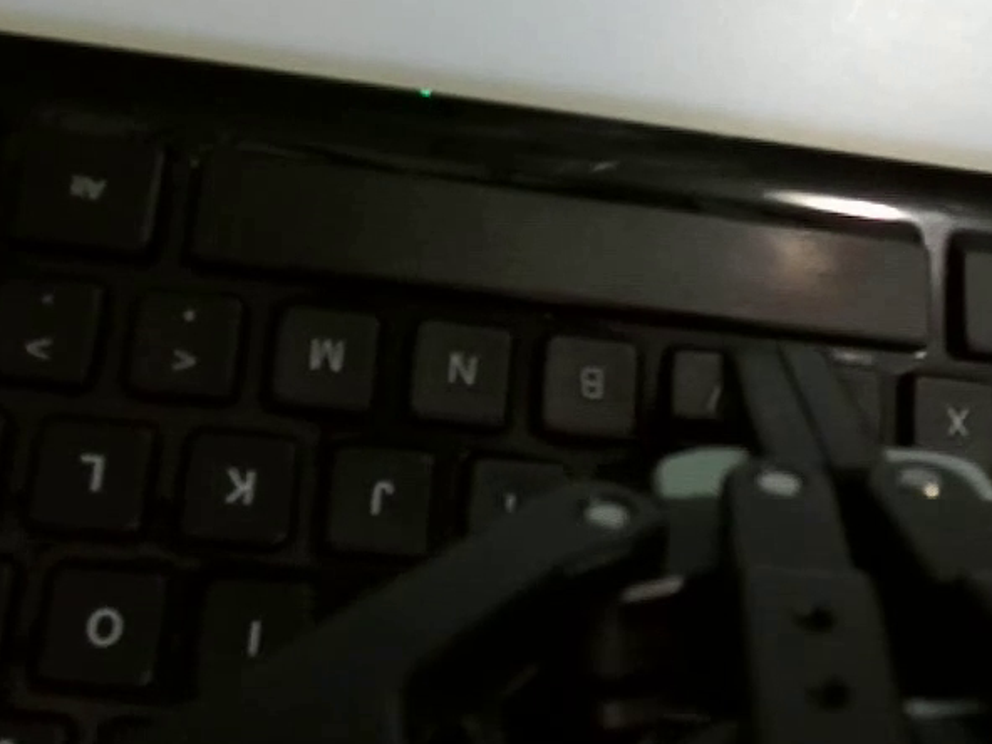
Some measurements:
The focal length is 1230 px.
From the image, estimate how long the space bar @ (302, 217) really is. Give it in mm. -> 110 mm
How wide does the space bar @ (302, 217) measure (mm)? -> 16 mm
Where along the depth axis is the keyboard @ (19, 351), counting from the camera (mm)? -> 163 mm
